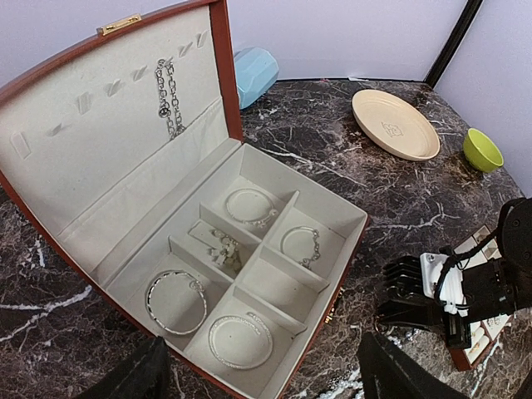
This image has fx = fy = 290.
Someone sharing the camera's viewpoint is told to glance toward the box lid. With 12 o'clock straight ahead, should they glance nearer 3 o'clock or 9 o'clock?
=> 9 o'clock
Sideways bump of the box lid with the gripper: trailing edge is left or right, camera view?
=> right
